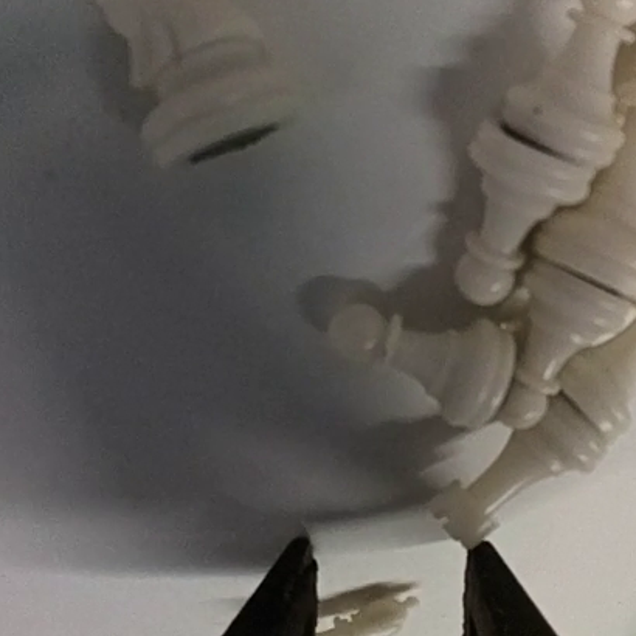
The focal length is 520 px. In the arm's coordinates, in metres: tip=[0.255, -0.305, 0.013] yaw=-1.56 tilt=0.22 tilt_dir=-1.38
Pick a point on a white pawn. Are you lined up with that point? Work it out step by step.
White pawn: pixel (539, 155)
Where the gripper would land: (388, 551)
Gap right in the image ≈ 0.015 m
Gap up in the image ≈ 0.078 m
Image right, in the arm's axes = (cos(yaw), sin(yaw)) = (cos(-1.56), sin(-1.56)) = (0.011, -1.000)
Image up, in the arm's axes = (-sin(yaw), cos(yaw)) = (1.000, 0.011)
Move = gap right × image right + gap up × image up = 0.015 × (0.011, -1.000) + 0.078 × (1.000, 0.011) = (0.078, -0.014) m
Target = tip + move = (0.255, -0.305) + (0.078, -0.014) = (0.333, -0.319) m
Length of the move = √(0.078² + (-0.014)²) = 0.079 m
Lined up (within 0.02 m)? 0.079 ≥ 0.02, so no
